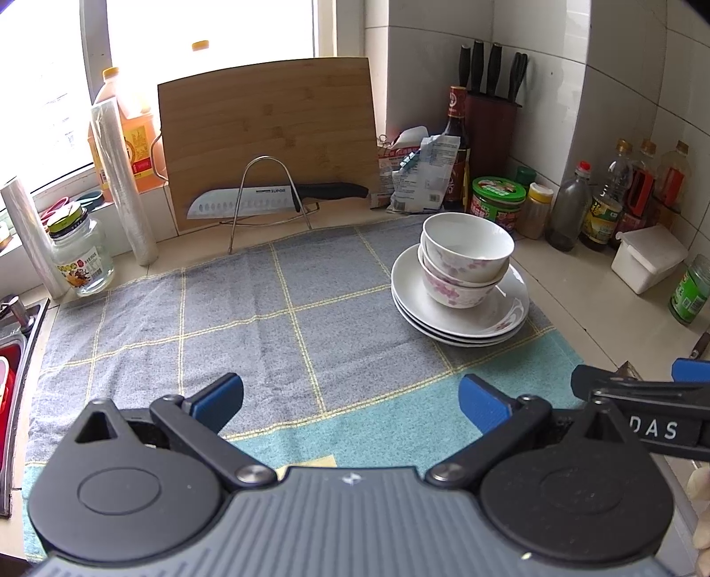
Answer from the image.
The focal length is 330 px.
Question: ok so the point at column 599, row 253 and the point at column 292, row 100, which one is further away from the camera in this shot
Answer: The point at column 599, row 253

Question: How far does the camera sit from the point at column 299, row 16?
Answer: 53.0 cm

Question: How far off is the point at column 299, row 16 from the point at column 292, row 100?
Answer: 31.2 cm

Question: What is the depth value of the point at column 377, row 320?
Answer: 41.2 cm

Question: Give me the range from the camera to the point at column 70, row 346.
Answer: 36.0 cm

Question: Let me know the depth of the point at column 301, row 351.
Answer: 37.6 cm

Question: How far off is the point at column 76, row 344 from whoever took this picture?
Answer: 36.4 cm

